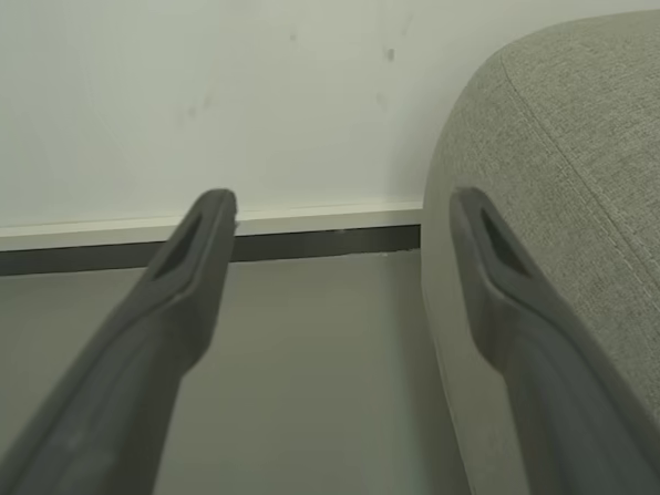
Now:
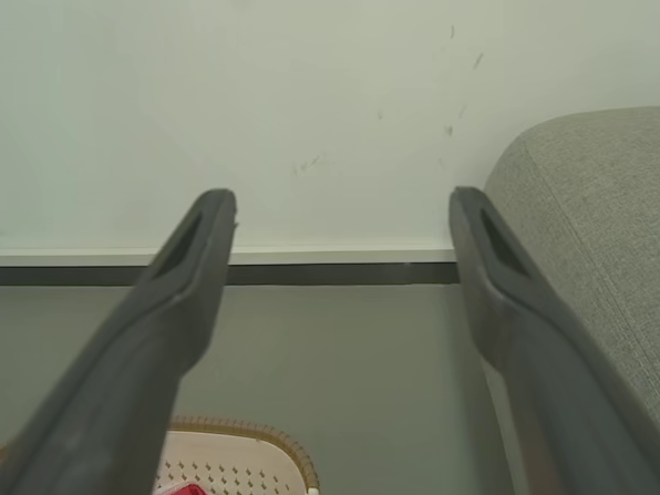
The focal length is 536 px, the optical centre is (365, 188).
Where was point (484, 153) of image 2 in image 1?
[435, 79]
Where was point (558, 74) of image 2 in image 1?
out of view
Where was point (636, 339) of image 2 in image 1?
out of view
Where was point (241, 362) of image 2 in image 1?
hidden
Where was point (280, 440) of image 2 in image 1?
out of view
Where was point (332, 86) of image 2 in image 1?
out of view
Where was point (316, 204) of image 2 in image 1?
[212, 160]
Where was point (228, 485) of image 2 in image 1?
out of view
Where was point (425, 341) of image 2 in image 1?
[367, 334]
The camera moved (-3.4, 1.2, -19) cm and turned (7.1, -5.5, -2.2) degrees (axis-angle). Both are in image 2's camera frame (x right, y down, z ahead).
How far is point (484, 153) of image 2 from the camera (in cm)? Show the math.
Same point in image 1: (435, 79)
Lens distortion: small
Corrected for the turn = (435, 79) rotated by (-7.1, 5.5, 2.2) degrees = (489, 149)
Parallax in x = 489 - 484 = 5 px, too small to triangulate
Estimated depth ≈ 69.8 cm
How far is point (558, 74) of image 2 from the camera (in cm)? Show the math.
Same point in image 1: out of view, so can't triangulate
Estimated depth ≈ 64.6 cm
